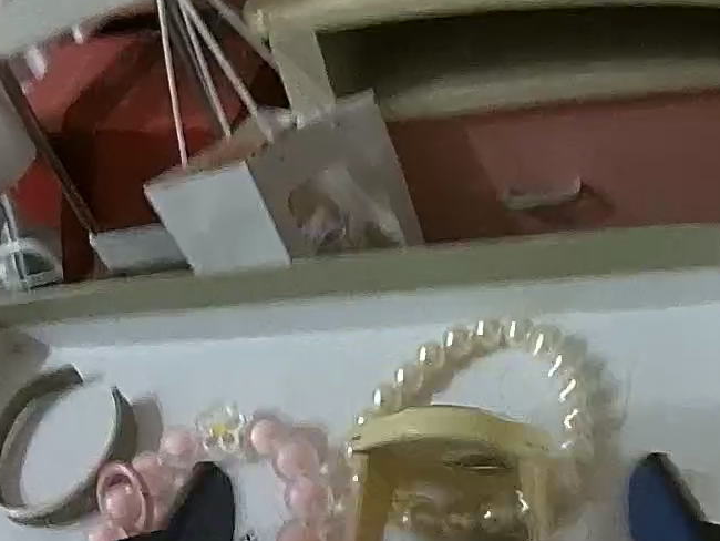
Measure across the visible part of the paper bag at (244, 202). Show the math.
True size ≈ 19.9 cm
Endpoints: (161, 221), (400, 167)
Apparent size = √((400 − 161)² + (221 − 167)²) = 245 px
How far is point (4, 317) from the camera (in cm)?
24.4
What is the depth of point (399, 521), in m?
0.169
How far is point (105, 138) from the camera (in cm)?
54.5
